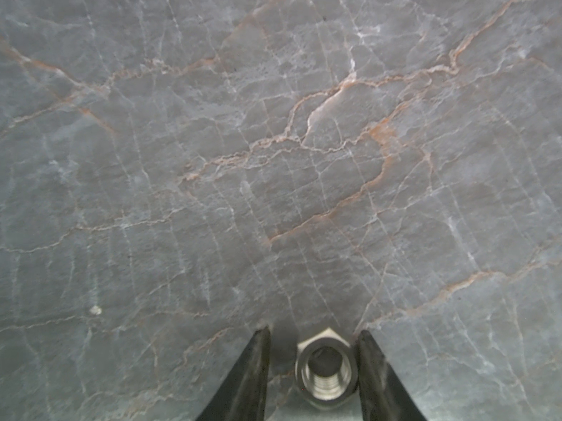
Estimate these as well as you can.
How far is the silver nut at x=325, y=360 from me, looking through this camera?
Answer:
97 millimeters
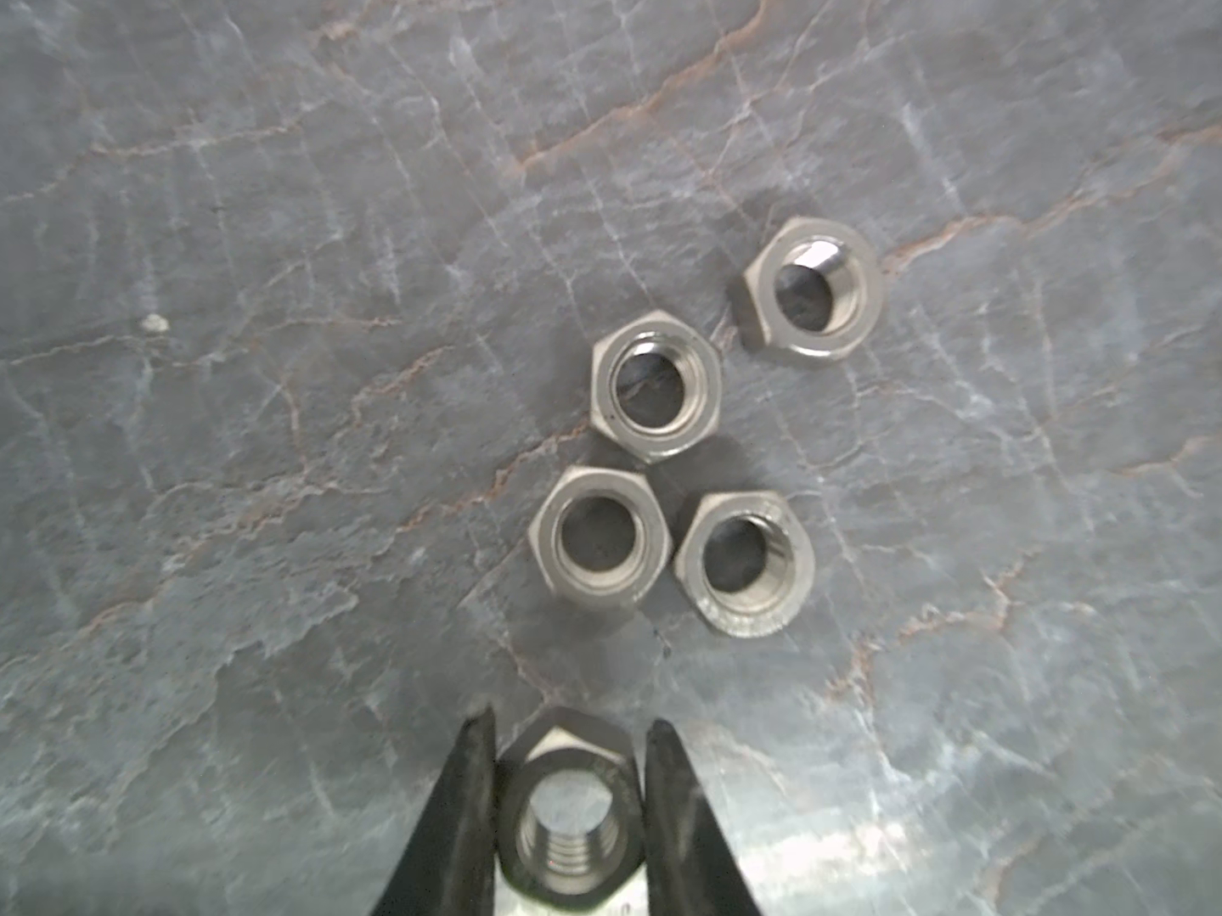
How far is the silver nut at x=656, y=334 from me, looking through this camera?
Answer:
101 millimeters
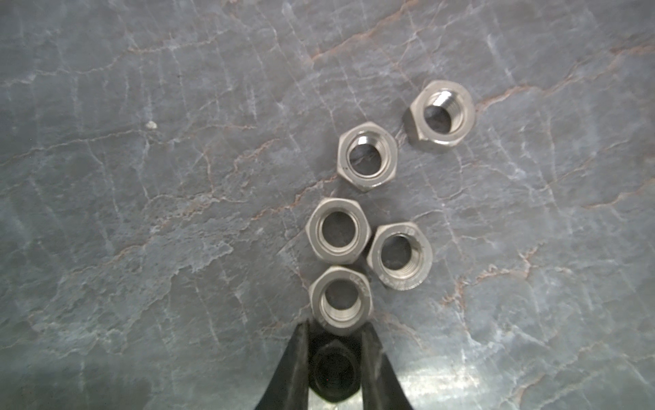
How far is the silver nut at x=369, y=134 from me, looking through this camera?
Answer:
90 millimeters
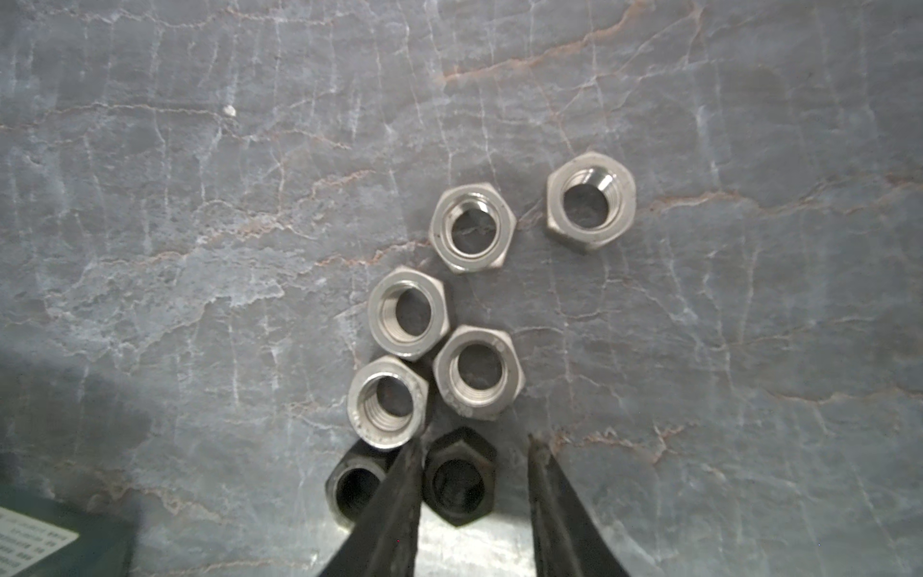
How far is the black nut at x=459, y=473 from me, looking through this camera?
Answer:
98 millimeters
